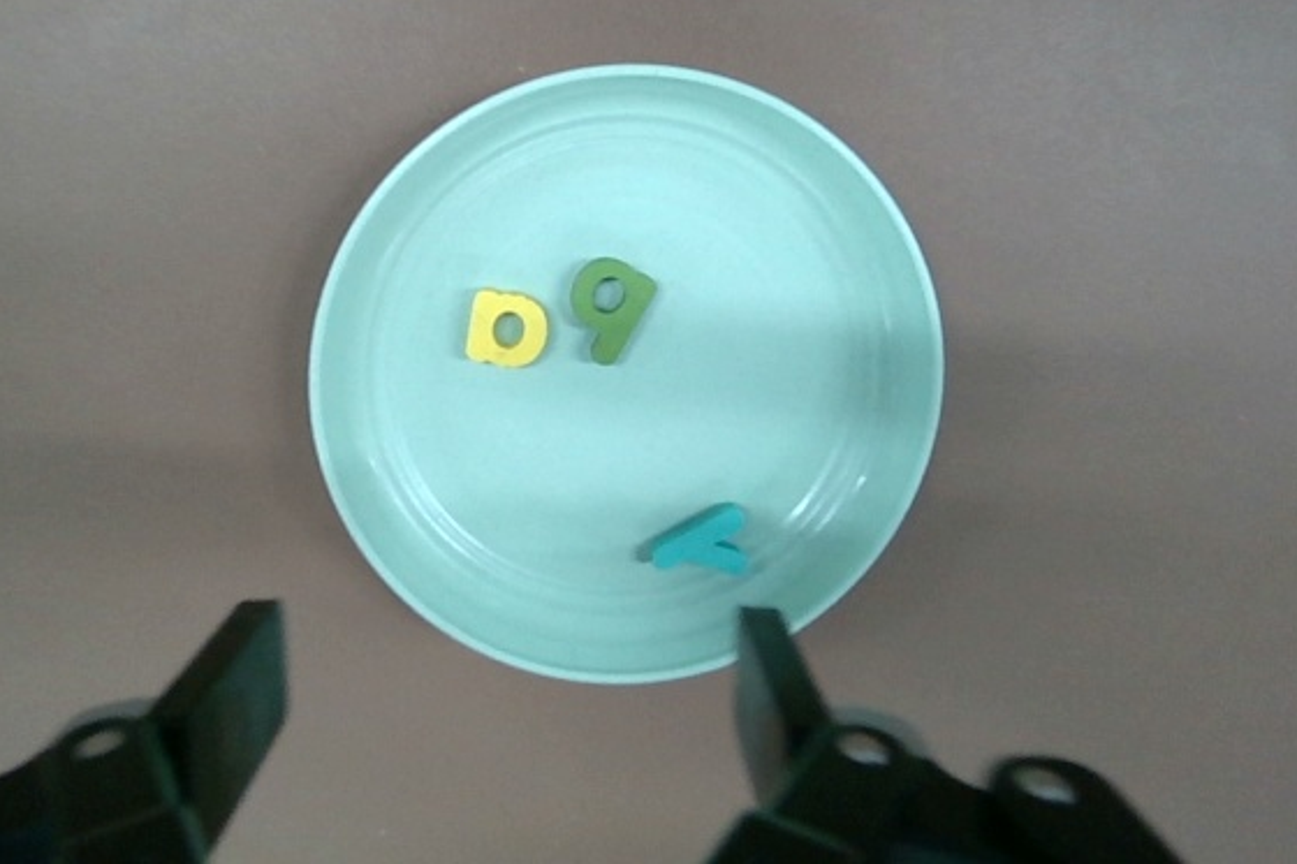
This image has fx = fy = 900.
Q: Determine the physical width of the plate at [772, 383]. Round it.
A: ~20 centimetres
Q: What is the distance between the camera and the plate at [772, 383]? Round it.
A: ~30 centimetres
